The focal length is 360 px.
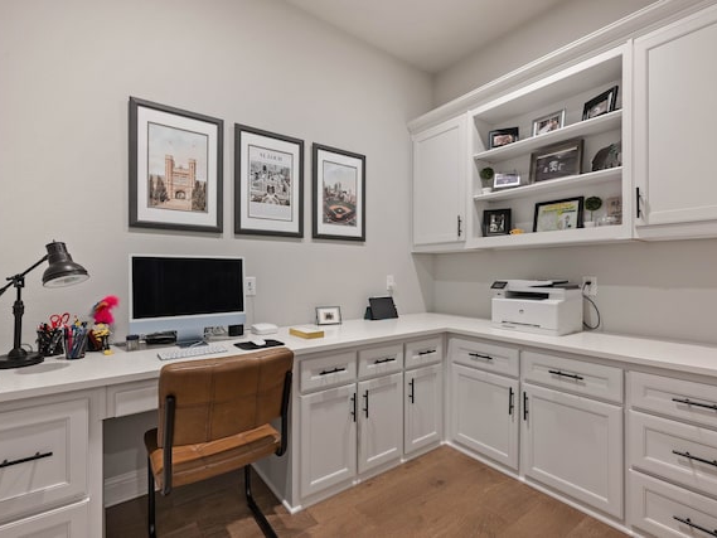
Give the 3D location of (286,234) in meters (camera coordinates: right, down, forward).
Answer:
(-0.50, -0.24, 2.45)

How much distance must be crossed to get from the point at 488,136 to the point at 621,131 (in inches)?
35.9

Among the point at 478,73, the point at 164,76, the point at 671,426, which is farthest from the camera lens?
the point at 478,73

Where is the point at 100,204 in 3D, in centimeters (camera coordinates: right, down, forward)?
(-136, -34, 182)

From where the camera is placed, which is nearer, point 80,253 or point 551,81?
point 80,253

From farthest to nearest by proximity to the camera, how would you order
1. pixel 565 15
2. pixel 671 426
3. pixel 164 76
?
pixel 565 15 > pixel 164 76 > pixel 671 426

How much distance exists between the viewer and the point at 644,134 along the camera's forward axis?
74.7 inches

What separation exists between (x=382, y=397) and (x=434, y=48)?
2850 millimetres

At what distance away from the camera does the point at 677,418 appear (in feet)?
5.21

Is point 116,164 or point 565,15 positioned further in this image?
point 565,15

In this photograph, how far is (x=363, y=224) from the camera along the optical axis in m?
2.91

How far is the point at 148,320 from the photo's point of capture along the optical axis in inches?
67.7

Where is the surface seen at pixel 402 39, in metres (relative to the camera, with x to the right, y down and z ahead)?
(0.36, -1.88, 2.92)

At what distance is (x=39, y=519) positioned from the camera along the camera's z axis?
119 cm

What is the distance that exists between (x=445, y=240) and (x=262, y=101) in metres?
1.71

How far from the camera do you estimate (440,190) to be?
298 centimetres

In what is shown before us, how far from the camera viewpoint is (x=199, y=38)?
213 cm

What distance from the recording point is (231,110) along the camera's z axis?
224cm

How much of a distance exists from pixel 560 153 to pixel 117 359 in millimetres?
2892

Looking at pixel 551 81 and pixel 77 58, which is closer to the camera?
pixel 77 58

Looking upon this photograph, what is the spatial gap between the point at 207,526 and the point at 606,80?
11.0 ft

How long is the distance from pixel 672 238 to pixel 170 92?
282cm

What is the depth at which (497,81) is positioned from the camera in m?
2.51
